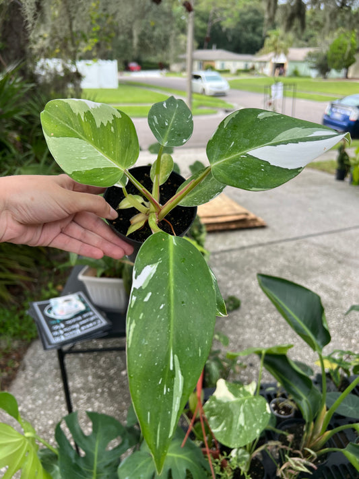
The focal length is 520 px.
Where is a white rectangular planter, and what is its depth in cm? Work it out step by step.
Pixel: (104, 290)
Edge pixels: (79, 272), (126, 307)
Size in pixels = √((126 − 79)² + (307 − 272)²) = 59 px
Physical size ≈ 18.8 cm
Depth = focal length × physical size ÷ size in pixels = 520 × 18.8 ÷ 59 = 165.7 cm
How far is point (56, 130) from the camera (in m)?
0.919
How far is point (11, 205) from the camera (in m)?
1.150
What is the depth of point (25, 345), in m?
2.091
